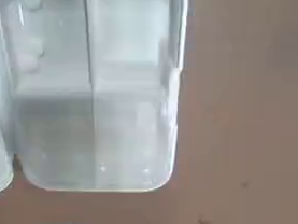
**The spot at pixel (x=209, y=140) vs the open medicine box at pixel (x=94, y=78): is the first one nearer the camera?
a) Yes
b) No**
b) No

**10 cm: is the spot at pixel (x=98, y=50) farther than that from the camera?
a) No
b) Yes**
b) Yes

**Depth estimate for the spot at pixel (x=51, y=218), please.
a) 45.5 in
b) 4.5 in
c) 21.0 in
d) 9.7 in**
d) 9.7 in

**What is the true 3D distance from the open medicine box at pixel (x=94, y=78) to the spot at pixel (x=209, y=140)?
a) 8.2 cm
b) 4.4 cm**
a) 8.2 cm

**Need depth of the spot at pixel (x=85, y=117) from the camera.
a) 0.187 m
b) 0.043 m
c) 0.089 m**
a) 0.187 m

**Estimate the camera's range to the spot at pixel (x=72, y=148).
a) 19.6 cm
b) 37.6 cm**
a) 19.6 cm

